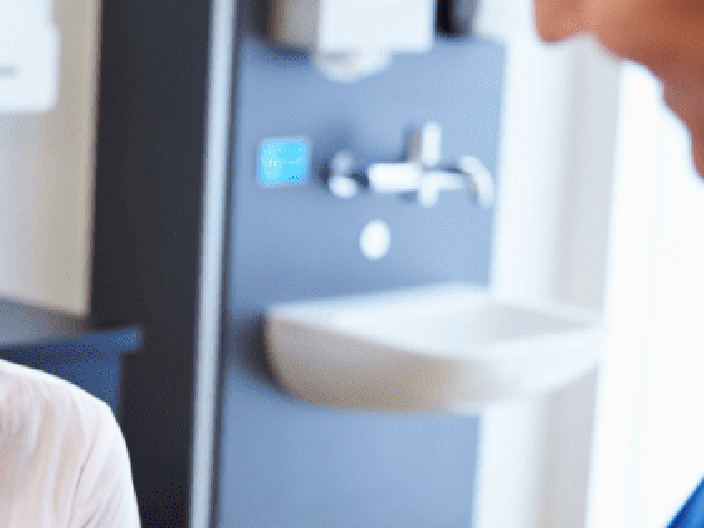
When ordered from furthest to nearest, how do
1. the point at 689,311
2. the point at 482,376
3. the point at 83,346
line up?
1. the point at 689,311
2. the point at 482,376
3. the point at 83,346

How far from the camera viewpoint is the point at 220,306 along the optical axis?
8.15 ft

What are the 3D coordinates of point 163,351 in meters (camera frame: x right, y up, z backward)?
(-0.32, -0.15, -2.50)

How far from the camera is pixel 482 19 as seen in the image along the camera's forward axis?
8.80 ft

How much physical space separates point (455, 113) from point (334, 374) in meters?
0.63

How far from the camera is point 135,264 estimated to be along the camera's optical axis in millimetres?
2508

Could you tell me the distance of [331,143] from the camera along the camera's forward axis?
2.60m

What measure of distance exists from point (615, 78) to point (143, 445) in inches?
47.4

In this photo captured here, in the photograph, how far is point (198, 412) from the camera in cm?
248

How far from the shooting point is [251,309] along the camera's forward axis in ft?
8.24

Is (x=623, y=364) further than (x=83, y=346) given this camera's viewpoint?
Yes

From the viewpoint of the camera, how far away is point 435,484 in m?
2.92

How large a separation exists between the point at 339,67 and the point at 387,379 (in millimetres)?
536

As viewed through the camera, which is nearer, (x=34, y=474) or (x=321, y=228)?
(x=34, y=474)

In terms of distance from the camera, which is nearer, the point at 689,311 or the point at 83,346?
the point at 83,346

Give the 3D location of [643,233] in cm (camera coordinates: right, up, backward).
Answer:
(57, 6, -303)

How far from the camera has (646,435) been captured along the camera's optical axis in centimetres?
299

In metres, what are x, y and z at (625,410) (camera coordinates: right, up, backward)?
(0.54, -0.30, -3.05)

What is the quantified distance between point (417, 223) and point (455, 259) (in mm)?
147

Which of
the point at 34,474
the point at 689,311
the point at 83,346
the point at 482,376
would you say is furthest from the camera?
the point at 689,311

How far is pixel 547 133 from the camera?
310 cm

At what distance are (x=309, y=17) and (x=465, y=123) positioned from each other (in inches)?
21.7

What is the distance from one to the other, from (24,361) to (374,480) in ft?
3.50
